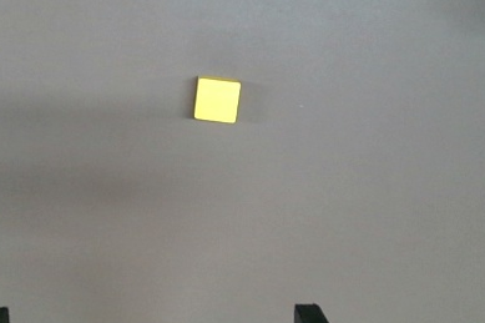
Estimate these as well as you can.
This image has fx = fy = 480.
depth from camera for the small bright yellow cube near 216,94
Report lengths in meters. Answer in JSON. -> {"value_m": 0.58}
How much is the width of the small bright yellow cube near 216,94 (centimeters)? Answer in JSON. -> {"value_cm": 5}
